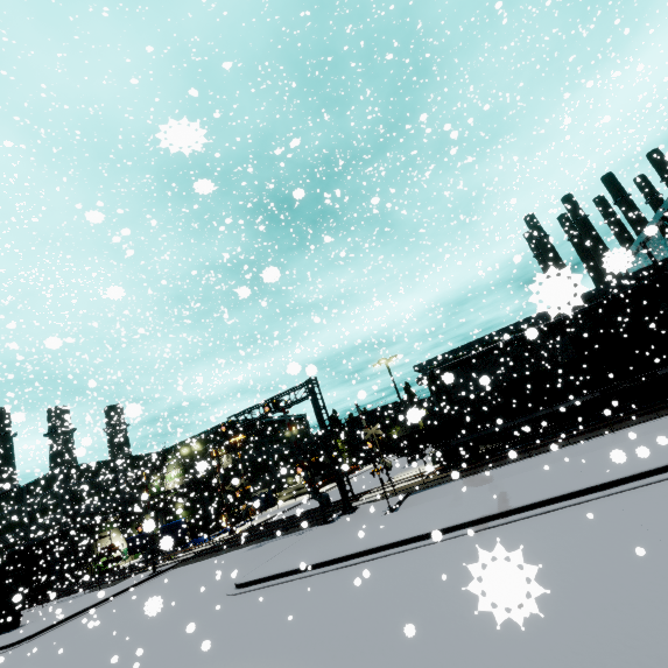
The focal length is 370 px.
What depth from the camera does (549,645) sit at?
529 centimetres

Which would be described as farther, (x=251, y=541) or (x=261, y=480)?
(x=261, y=480)

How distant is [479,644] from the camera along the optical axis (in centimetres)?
594

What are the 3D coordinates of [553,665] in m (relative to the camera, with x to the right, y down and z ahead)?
(2.95, 4.45, 4.89)

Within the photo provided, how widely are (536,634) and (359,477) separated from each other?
5517 centimetres

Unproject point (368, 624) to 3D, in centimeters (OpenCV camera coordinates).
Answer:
(78, 632, 809)

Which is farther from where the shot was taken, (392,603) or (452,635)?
(392,603)

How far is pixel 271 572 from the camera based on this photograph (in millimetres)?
14875

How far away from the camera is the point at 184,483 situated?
64.0 metres

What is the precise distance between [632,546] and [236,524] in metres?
54.5

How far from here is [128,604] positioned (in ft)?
70.7

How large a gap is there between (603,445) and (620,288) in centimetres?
2928

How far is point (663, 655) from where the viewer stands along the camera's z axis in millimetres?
4347

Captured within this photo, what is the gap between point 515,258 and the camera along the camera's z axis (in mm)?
8058

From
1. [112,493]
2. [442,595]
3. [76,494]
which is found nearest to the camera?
[442,595]

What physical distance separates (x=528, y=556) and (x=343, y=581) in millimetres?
5858

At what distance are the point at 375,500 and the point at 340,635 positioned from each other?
16796 millimetres

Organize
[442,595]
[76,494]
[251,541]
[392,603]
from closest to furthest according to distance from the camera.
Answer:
[442,595] < [392,603] < [251,541] < [76,494]

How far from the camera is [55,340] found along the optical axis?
472 cm

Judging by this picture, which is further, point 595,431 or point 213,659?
point 595,431

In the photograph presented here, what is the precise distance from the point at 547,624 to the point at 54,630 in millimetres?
28369

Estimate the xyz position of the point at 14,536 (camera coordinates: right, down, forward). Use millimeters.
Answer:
(-45979, 29379, 55876)

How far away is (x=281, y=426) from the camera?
2916 inches
